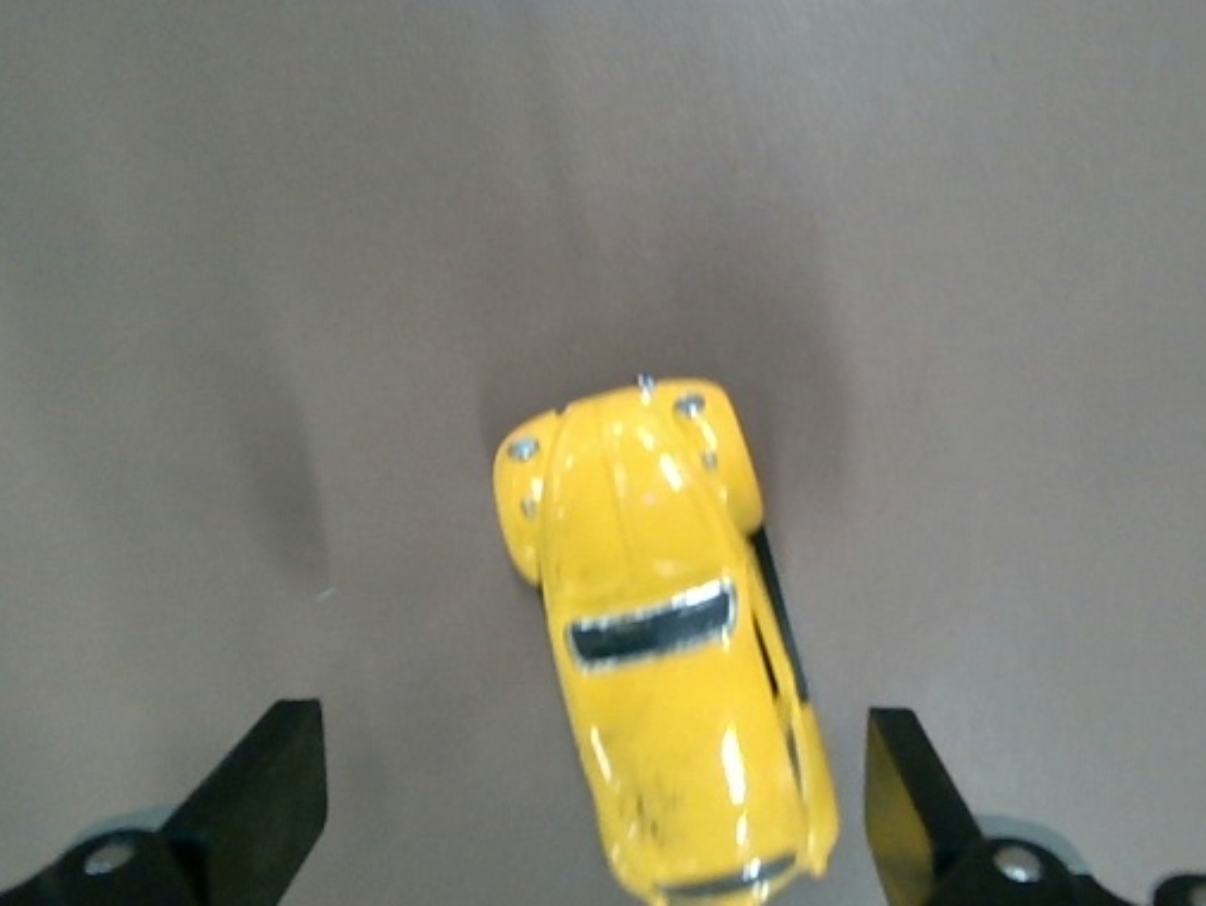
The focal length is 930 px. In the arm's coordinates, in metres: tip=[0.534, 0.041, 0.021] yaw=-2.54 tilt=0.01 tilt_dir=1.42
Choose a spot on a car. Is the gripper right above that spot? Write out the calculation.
Car: at (663, 637)
Going straight down, the gripper lands at: (603, 725)
Gap right in the image ~ 0.011 m
Gap up in the image ~ 0.019 m
Image right, in the arm's axes = (cos(yaw), sin(yaw)) = (cos(-2.54), sin(-2.54)) = (-0.824, -0.566)
Image up, in the arm's axes = (-sin(yaw), cos(yaw)) = (0.566, -0.824)
Move = gap right * image right + gap up * image up = 0.011 * (-0.824, -0.566) + 0.019 * (0.566, -0.824) = (0.002, -0.022) m
Goal = tip + move = (0.534, 0.041) + (0.002, -0.022) = (0.536, 0.019) m
Length of the move = sqrt(0.002**2 + (-0.022)**2) = 0.022 m
Lined up (within 0.02 m)? 0.022 >= 0.02, so no
